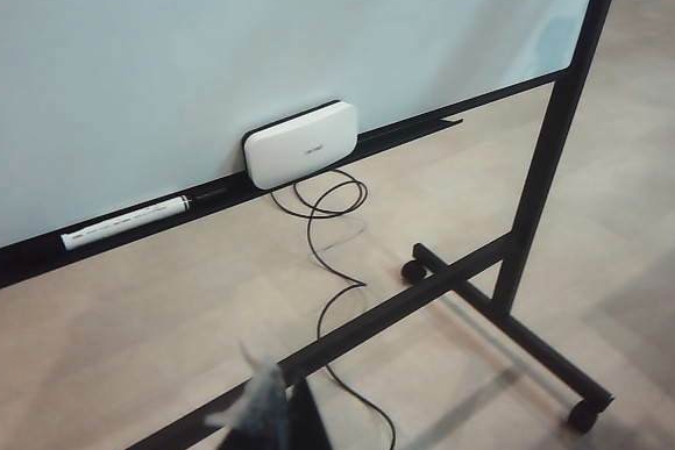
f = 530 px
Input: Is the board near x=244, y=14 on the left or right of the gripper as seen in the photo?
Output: left
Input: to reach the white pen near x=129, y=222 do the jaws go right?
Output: no
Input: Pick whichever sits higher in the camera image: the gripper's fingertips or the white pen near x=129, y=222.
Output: the white pen near x=129, y=222
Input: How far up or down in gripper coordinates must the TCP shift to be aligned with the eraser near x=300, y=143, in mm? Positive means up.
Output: -145
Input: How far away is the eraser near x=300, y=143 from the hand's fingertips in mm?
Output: 440
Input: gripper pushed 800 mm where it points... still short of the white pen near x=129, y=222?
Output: no
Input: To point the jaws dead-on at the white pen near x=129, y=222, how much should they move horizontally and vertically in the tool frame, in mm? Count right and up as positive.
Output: [-177, -183]
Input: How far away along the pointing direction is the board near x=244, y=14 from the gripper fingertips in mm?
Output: 404
